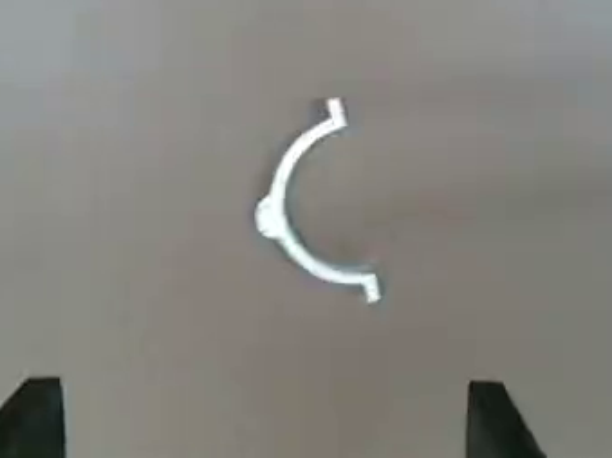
Operator: does the spot at pixel 560,148 sit further than 83 centimetres away from the lens
(Y/N)
Robot: N
Operator: Along the viewing direction, how far away is the small clamp at pixel 271,215 (centimetres)? Just the number.
Robot: 50.8
Operator: i need the depth for the spot at pixel 181,91
I need it in centimetres. Just the number.
Robot: 48.7
Operator: What's the z-distance of the spot at pixel 107,446 from the camera (centimetres)? Just the number.
Robot: 54.9
